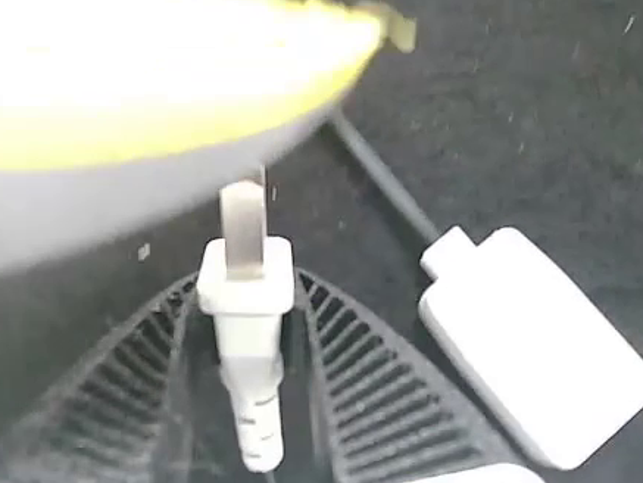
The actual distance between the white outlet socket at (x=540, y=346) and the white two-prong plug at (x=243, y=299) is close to 7.4 cm.
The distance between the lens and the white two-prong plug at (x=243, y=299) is 11.5 cm.
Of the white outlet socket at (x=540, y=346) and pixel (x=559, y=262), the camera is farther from pixel (x=559, y=262).
